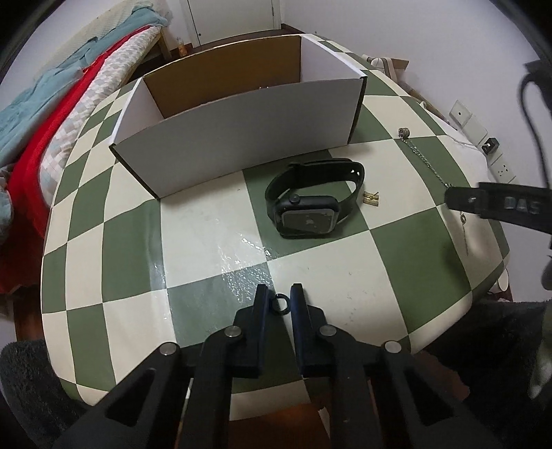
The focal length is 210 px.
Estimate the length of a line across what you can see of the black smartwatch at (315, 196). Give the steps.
True size: about 5.3 cm
Edge pixels: (312, 161), (320, 236)
Size in pixels = sqrt((320 - 312)^2 + (236 - 161)^2) = 75 px
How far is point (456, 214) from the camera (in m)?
0.144
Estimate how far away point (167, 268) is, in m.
0.141
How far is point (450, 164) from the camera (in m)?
0.166
